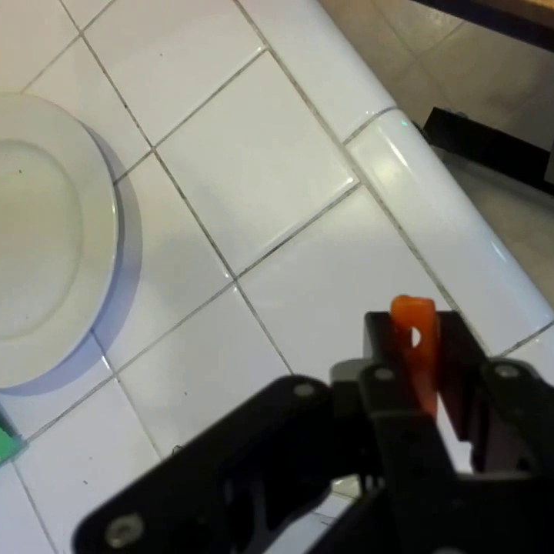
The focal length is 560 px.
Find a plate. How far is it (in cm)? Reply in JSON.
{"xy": [3, 225], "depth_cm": 41.4}
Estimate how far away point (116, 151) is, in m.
0.402
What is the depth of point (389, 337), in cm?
14.9
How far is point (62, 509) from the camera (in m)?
0.397
